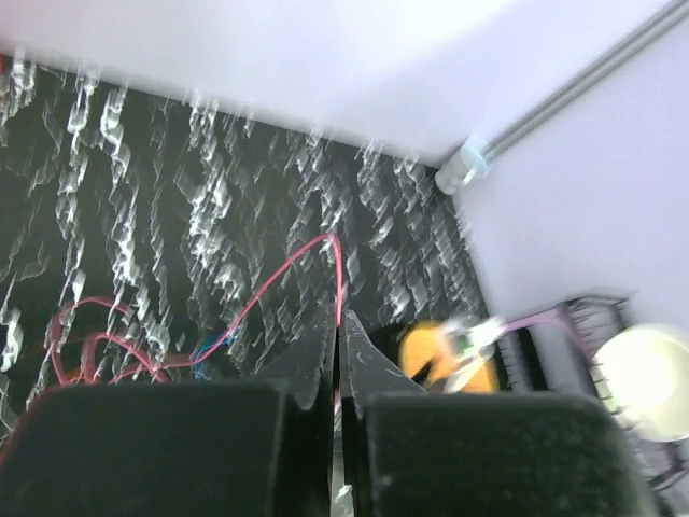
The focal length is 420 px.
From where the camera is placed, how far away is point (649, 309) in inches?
28.06

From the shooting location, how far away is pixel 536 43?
714mm

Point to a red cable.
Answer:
[283,266]

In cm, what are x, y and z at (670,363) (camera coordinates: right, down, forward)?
(49.2, 15.3, 63.0)

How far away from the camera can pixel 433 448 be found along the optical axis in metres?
0.032

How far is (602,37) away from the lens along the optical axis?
0.728 m

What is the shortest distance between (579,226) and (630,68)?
0.294m

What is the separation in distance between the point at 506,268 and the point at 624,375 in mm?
334

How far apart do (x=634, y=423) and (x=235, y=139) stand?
30.80 inches

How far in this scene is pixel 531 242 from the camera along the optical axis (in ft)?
2.940

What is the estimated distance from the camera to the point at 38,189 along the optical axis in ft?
1.681

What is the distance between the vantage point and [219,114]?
71.4cm

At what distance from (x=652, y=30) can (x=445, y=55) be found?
1.186ft

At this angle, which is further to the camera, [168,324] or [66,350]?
[168,324]

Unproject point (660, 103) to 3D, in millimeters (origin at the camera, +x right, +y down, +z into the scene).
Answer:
(540, -272, 713)

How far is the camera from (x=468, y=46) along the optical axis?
694 mm

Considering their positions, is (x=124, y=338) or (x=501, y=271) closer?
(x=124, y=338)

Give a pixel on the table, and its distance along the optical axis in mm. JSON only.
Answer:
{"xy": [162, 194], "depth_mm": 599}

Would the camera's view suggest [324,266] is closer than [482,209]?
Yes
